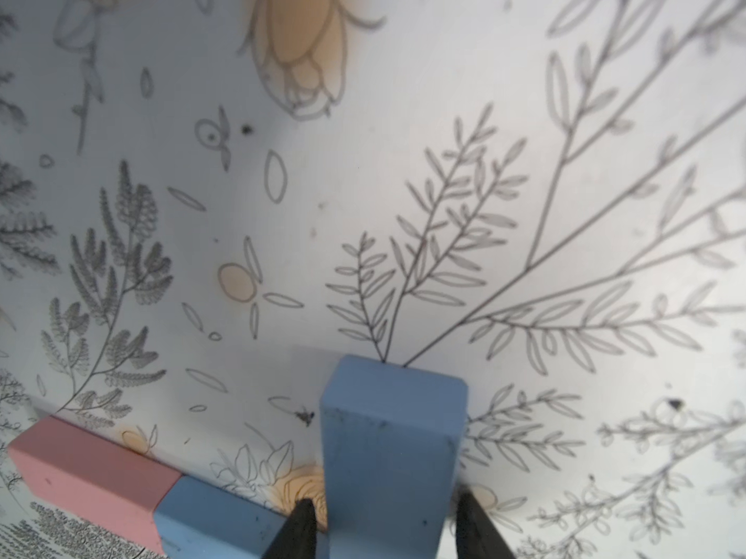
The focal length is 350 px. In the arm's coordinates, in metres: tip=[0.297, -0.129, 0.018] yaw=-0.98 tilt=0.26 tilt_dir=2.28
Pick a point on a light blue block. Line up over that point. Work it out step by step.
Light blue block: at (390, 463)
Going straight down, the gripper lands at: (381, 512)
Error right in the image ≈ 0.005 m
Error up in the image ≈ 0.028 m
Image right, in the arm's axes = (cos(yaw), sin(yaw)) = (cos(-0.98), sin(-0.98)) = (0.557, -0.830)
Image up, in the arm's axes = (-sin(yaw), cos(yaw)) = (0.830, 0.557)
Move = error right × image right + error up × image up = 0.005 × (0.557, -0.830) + 0.028 × (0.830, 0.557) = (0.026, 0.011) m
New position = tip + move = (0.297, -0.129) + (0.026, 0.011) = (0.323, -0.118) m
Distance to move = √(0.026² + 0.011²) = 0.028 m
Lined up already (within 0.02 m)? 0.028 ≥ 0.02, so no
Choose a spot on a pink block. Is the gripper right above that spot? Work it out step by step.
Pink block: at (91, 479)
Going straight down, the gripper lands at: (381, 512)
Error right in the image ≈ -0.101 m
Error up in the image ≈ -0.014 m, ignoring height (the point only appears above the landing spot because of the viewpoint)
Image right, in the arm's axes = (cos(yaw), sin(yaw)) = (cos(-0.98), sin(-0.98)) = (0.557, -0.830)
Image up, in the arm's axes = (-sin(yaw), cos(yaw)) = (0.830, 0.557)
Move = error right × image right + error up × image up = -0.101 × (0.557, -0.830) + (-0.014) × (0.830, 0.557) = (-0.068, 0.076) m
New position = tip + move = (0.297, -0.129) + (-0.068, 0.076) = (0.229, -0.053) m
Distance to move = √((-0.068)² + 0.076²) = 0.102 m
Lined up (within 0.02 m)? 0.102 ≥ 0.02, so no
